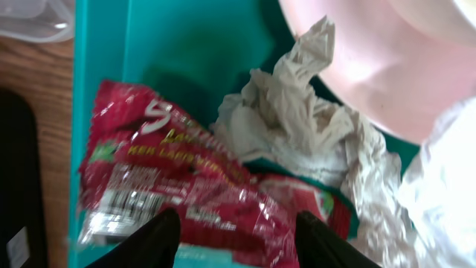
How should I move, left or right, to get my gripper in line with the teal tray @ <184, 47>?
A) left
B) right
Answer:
A) left
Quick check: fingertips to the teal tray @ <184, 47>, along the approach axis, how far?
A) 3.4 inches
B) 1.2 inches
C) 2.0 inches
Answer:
C) 2.0 inches
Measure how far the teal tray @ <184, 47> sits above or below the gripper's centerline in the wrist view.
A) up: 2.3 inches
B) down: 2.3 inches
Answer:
A) up: 2.3 inches
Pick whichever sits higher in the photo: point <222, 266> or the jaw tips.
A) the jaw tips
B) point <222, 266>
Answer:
A) the jaw tips
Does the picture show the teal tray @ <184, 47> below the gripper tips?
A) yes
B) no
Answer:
B) no
